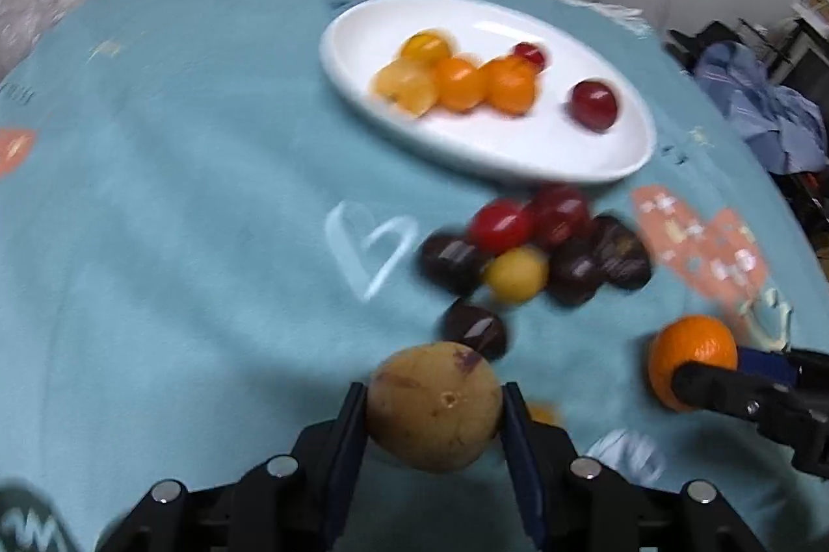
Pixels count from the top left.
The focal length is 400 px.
<question>Please give distance of the teal cloth at 156,313 from the white plate at 538,146. I need it in cm.</question>
<answer>24.6</answer>
<question>How wide must the gripper open to fit around the tan round fruit at 434,398? I need it in cm.</question>
<answer>3.8</answer>
<question>At what distance from the camera does the teal cloth appear? I need it in cm.</question>
<answer>14.6</answer>
